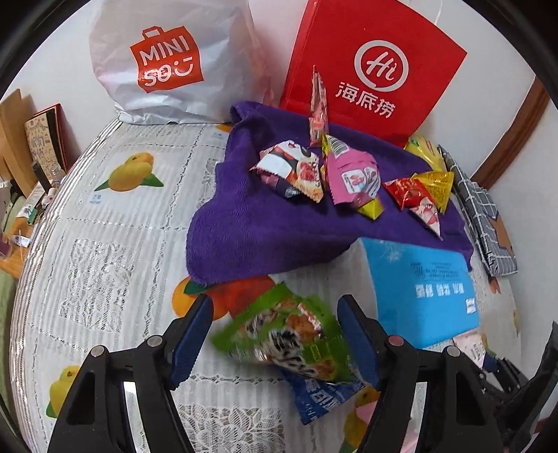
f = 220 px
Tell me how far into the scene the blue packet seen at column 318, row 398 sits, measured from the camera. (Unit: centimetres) 11 centimetres
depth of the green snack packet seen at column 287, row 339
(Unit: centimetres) 10 centimetres
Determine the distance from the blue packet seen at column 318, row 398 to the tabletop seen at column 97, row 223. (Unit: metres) 0.24 metres
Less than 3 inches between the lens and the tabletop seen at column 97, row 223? no
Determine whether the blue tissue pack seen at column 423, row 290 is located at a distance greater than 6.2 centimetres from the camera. yes
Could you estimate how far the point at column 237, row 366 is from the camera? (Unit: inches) 5 inches
